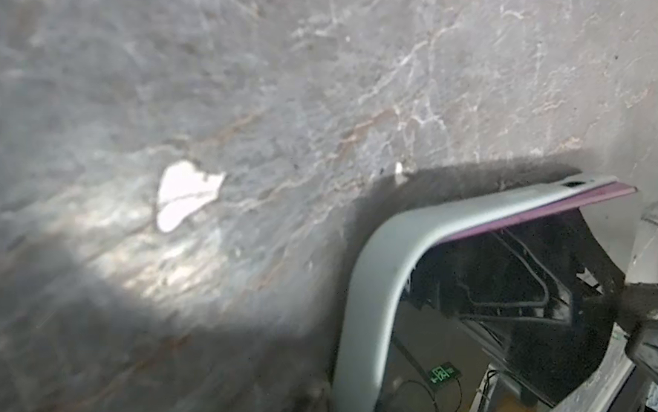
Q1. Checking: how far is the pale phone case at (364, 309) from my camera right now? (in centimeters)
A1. 9.6

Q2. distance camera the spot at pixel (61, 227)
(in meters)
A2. 0.059

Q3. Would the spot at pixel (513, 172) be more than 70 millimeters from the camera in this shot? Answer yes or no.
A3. Yes.

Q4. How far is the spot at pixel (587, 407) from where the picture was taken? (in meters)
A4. 0.283

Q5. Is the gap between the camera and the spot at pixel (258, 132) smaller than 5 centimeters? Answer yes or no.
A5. No.

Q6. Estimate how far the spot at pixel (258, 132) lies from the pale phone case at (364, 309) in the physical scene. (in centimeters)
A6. 3.9

